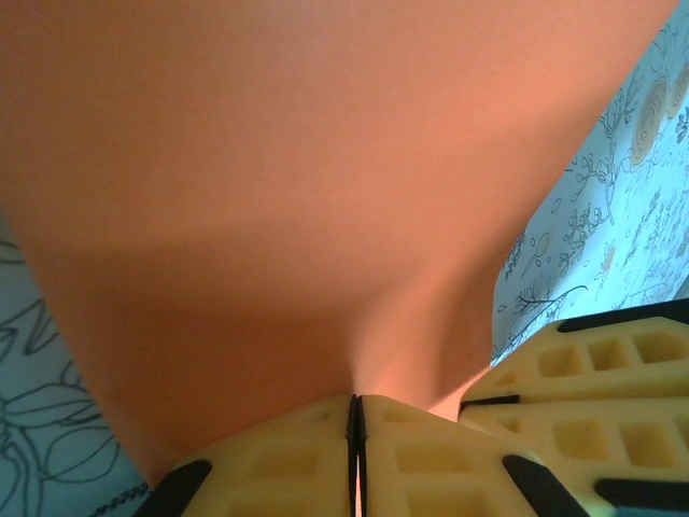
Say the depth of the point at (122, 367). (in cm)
5.4 cm

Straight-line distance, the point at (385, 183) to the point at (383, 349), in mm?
39 mm

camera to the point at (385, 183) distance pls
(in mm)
78 mm

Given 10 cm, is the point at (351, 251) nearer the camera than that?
Yes

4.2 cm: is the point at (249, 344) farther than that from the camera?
Yes

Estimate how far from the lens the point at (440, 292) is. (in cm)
10.5 cm

